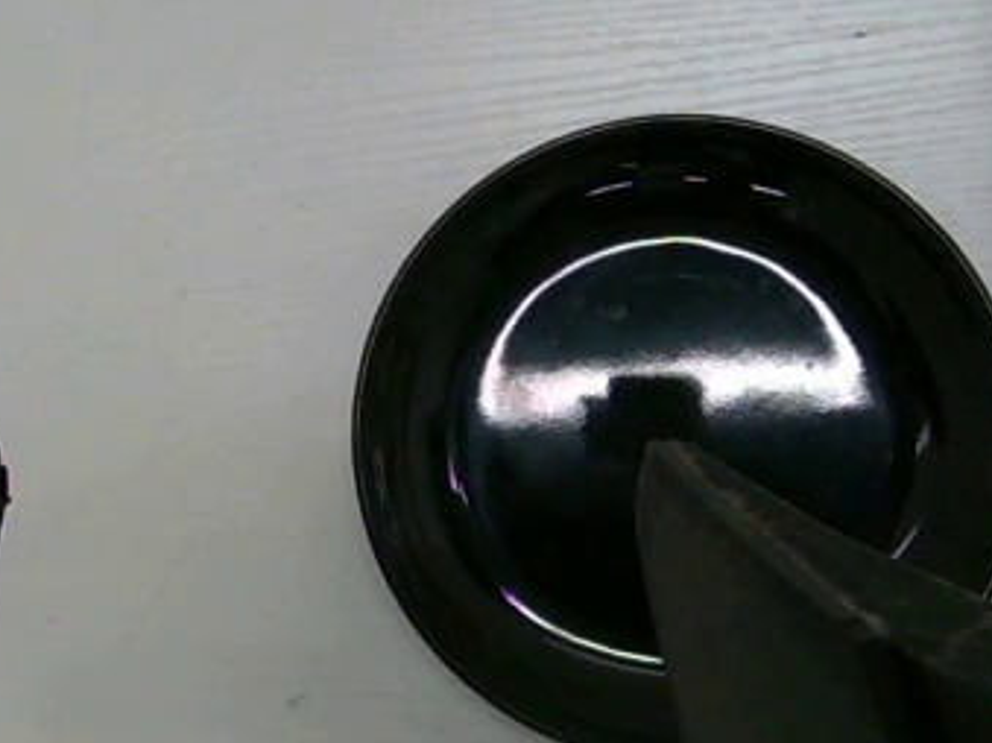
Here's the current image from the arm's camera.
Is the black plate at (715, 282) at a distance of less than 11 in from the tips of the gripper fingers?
yes
